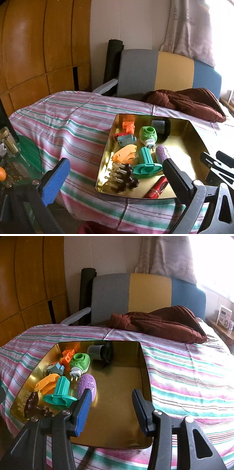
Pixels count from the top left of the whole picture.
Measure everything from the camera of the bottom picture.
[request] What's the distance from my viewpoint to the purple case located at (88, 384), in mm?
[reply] 221 mm.
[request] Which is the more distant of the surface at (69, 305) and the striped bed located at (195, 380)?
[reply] The surface at (69, 305).
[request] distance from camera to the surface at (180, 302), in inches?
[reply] 31.0 in.
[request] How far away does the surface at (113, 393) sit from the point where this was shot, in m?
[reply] 0.240 m.
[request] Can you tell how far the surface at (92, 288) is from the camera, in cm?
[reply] 97.9 cm.
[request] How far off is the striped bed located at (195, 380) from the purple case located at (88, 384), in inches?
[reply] 12.0 in.
